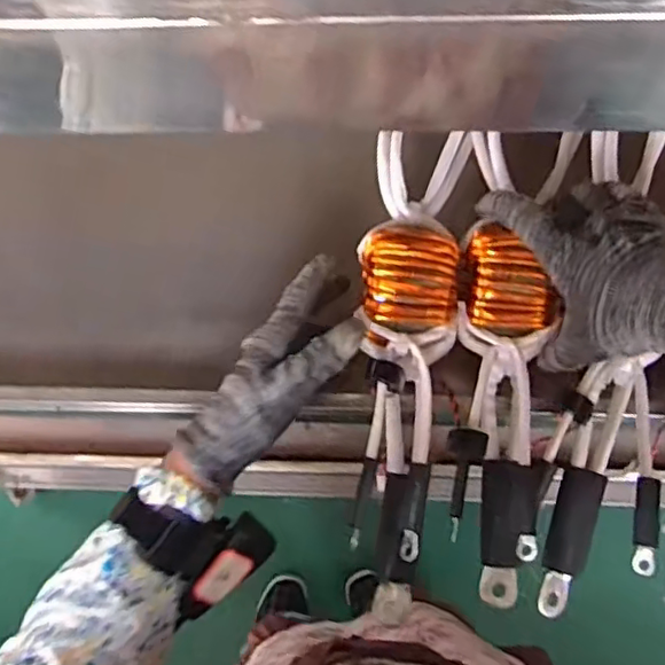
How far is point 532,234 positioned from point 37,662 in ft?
1.218

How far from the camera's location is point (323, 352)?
41.1 cm

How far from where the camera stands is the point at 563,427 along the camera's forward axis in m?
0.434

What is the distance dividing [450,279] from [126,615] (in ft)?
0.920

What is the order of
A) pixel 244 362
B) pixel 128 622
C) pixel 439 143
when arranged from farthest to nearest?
pixel 439 143 → pixel 244 362 → pixel 128 622

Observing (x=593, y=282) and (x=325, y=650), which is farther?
(x=325, y=650)

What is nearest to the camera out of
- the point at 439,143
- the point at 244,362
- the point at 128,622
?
the point at 128,622

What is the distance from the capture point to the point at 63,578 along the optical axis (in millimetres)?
389

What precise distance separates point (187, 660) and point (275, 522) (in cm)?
29.5

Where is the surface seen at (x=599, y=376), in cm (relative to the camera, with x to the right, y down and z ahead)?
(17.6, 2.9, 45.0)

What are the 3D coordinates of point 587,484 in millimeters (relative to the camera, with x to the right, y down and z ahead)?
(170, 101, 454)

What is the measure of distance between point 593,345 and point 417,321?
4.37 inches

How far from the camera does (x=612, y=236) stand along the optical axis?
0.390m

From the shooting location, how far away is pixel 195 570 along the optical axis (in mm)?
426

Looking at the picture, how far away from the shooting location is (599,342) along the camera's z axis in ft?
1.272

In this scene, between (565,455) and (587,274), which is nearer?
(587,274)

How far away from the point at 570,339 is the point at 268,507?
1020 mm

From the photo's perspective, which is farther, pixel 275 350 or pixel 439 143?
pixel 439 143

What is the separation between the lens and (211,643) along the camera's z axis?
128.3 cm

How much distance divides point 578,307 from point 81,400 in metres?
0.363

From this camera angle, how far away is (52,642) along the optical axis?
1.204 ft

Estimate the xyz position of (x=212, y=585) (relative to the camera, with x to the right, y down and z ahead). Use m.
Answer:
(-0.075, 0.158, 0.425)

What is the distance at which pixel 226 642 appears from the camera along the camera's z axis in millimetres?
1284
